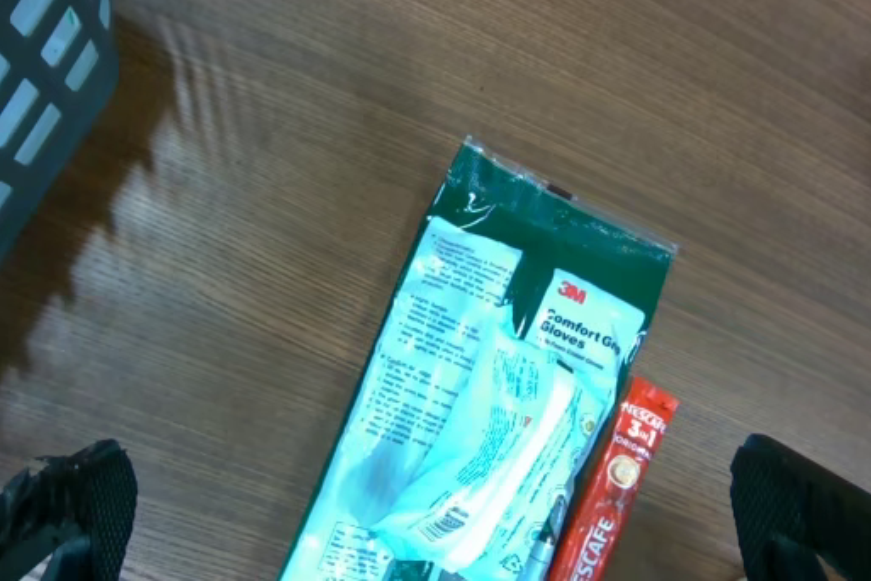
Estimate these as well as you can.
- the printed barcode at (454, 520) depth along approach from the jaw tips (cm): 10
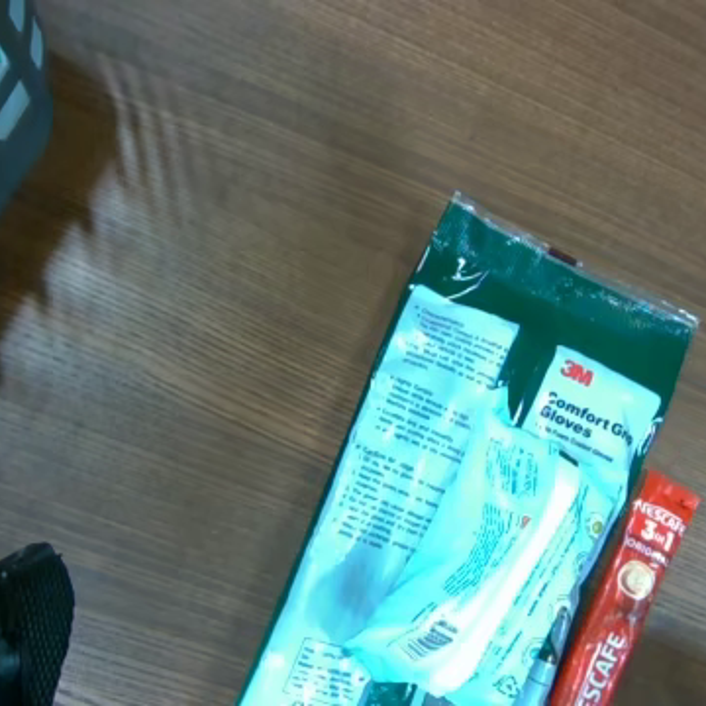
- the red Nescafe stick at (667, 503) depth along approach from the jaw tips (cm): 17
